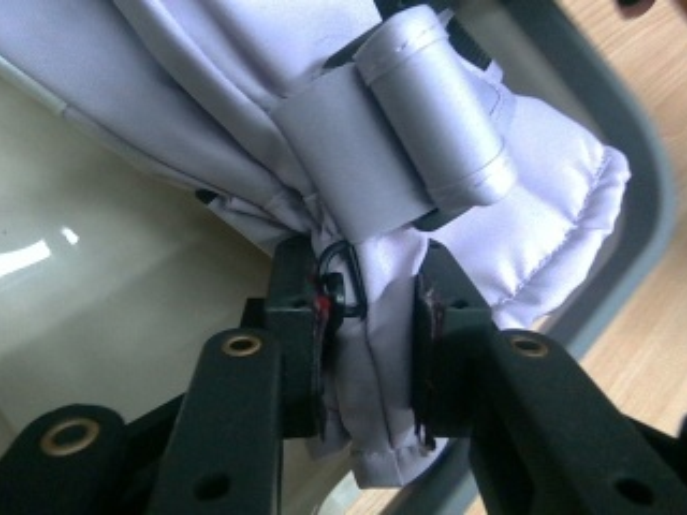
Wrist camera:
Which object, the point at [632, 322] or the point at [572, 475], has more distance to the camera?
point at [632, 322]
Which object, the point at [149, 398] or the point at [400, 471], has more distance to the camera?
point at [149, 398]
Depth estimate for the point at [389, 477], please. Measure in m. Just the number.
0.091
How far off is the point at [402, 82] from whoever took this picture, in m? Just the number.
0.075
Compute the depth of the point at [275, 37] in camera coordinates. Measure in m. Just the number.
0.087
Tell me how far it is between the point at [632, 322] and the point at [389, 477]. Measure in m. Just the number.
0.199
